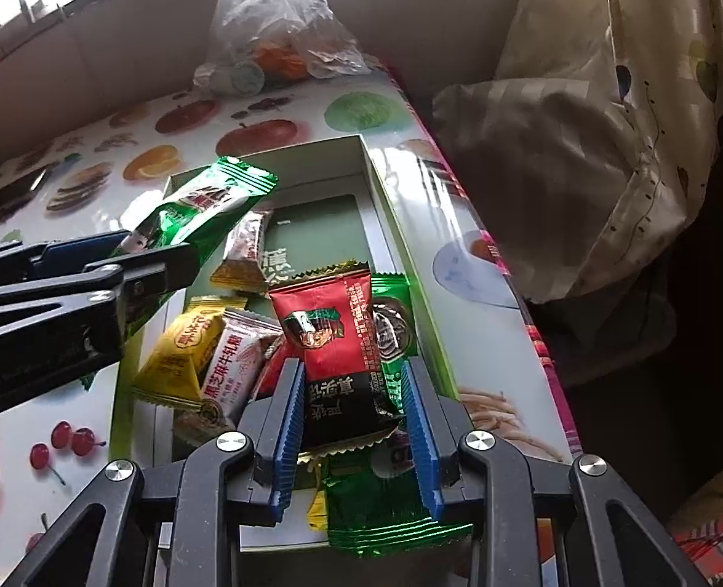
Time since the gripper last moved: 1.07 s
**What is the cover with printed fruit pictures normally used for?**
It is normally used to protect and decorate a table.

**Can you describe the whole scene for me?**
An open box of individually wrapped snacks in red, green, yellow and pale wrappers sits on a table with a fruit-patterned cover. Dark gripper fingers with blue pads reach in from the bottom, and another dark gripper comes in from the left. A clear plastic bag lies at the back, and pale patterned fabric hangs on the right.

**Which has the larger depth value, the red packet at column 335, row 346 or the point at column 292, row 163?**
the point at column 292, row 163

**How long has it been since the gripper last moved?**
1.07 s

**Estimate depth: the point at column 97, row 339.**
about 8.2 centimetres

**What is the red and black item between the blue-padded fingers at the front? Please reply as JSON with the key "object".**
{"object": "wrapped snack packet"}

